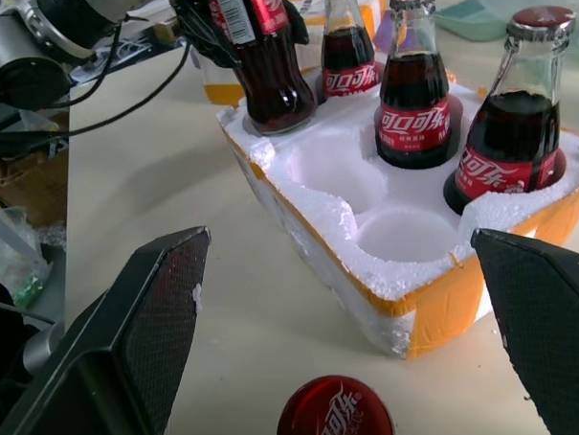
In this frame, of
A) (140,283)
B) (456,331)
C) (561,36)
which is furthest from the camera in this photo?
(456,331)

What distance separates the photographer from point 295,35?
30.9 cm

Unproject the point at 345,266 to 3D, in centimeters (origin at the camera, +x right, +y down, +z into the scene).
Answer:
(3.0, 2.7, 20.4)

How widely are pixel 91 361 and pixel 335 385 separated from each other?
2.54 inches

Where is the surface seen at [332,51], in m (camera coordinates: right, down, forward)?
(0.037, -0.142, 0.322)

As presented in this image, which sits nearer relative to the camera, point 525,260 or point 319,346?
point 525,260

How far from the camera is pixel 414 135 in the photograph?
10.58 inches

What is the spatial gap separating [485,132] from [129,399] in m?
0.21

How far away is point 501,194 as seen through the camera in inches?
8.27

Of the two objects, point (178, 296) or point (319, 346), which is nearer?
point (178, 296)

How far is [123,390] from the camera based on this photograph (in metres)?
0.06

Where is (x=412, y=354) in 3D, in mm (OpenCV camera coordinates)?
(81, 90, 246)

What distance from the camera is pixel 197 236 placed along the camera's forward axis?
92mm

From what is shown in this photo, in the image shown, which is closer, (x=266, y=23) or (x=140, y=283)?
(x=140, y=283)

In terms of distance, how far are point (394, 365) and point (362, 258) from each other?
3.77 inches

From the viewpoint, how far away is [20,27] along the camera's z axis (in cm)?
32.1

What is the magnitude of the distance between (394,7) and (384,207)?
0.13 m

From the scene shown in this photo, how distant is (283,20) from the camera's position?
11.15 inches

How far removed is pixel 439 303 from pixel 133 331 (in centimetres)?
17.7

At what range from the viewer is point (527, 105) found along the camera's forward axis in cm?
19.3

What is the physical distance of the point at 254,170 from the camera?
0.30 meters

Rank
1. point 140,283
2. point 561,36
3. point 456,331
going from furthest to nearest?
point 456,331 → point 561,36 → point 140,283

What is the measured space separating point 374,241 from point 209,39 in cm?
18.8
